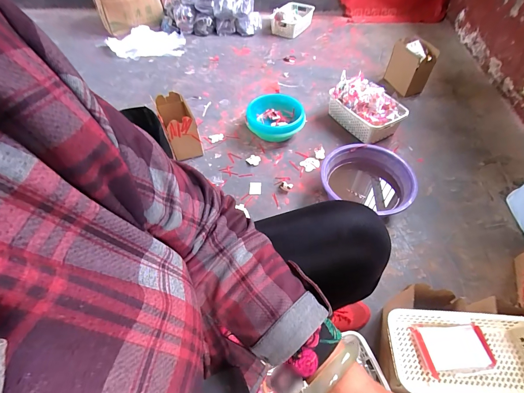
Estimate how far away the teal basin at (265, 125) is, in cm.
111.8
